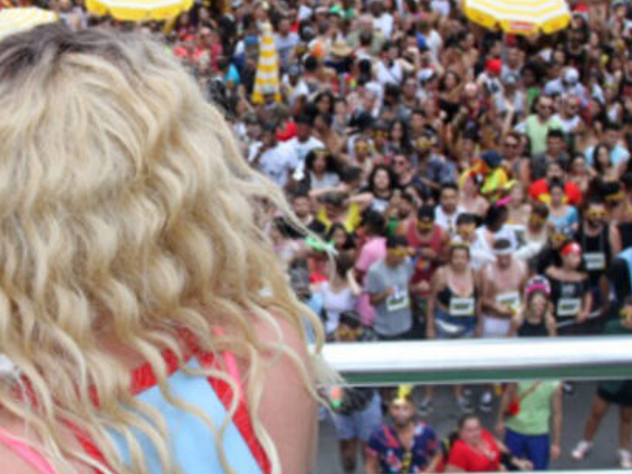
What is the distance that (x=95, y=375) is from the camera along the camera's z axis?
125 centimetres

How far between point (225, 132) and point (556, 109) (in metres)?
10.6

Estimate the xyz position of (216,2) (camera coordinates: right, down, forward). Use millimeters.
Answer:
(-1287, -3056, 17068)

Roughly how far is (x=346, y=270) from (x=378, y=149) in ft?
7.27

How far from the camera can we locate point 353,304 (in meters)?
8.86

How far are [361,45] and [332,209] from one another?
16.7ft

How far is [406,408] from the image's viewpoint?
23.1 ft

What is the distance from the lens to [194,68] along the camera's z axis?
187cm

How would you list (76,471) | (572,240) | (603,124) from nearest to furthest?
(76,471) → (572,240) → (603,124)

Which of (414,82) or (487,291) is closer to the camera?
(487,291)

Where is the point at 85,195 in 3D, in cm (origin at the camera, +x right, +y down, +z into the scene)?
(-23, -4, 128)

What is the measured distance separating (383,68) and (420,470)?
21.9 ft

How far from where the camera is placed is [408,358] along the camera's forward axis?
1.74m

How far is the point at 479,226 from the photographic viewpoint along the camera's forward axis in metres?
9.69

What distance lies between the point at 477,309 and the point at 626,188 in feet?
5.75

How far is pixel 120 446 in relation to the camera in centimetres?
126

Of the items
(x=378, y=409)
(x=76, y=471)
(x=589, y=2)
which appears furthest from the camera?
(x=589, y=2)

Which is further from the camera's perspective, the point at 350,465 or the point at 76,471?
the point at 350,465

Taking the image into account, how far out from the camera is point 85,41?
1.39 metres

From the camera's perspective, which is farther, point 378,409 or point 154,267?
point 378,409

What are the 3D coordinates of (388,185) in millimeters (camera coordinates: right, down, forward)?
(529, -393, 10121)

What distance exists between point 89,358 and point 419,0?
1456cm

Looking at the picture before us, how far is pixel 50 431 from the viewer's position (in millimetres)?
1216
